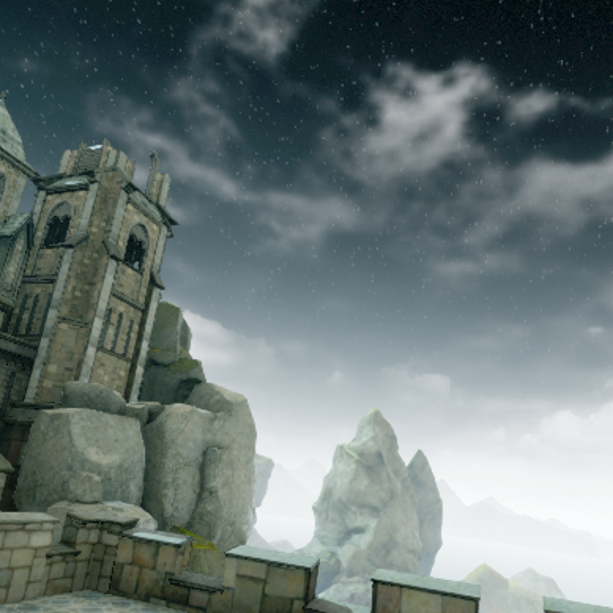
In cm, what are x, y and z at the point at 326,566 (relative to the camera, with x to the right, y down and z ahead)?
(268, 3398, 6245)

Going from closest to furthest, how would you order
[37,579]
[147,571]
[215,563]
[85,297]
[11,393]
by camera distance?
[37,579], [147,571], [215,563], [11,393], [85,297]

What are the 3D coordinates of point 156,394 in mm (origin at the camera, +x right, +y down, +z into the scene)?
(-10179, 6210, 34197)

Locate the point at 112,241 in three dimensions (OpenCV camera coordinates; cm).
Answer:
(-1151, -363, 3080)

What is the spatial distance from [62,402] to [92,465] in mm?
4864

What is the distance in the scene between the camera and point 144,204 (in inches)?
1323

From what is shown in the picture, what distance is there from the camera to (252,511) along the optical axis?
1308 inches

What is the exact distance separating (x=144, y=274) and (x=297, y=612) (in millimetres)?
25969

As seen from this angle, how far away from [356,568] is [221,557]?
44956 millimetres

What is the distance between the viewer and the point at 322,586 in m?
60.9

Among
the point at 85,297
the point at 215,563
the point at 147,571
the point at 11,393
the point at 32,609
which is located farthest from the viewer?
the point at 85,297

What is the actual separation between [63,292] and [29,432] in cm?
774

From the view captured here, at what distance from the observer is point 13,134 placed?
43.6 metres

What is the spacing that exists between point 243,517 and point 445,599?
22.2 meters

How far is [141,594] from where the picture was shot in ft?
41.5

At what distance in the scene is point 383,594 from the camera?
10646 millimetres

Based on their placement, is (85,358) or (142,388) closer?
(85,358)

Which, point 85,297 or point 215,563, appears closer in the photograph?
point 215,563

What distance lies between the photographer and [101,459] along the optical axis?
77.1 feet

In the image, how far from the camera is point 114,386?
30356 millimetres

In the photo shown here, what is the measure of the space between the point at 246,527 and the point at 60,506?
1237 centimetres

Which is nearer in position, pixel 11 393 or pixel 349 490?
pixel 11 393

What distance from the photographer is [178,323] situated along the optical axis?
3758 centimetres
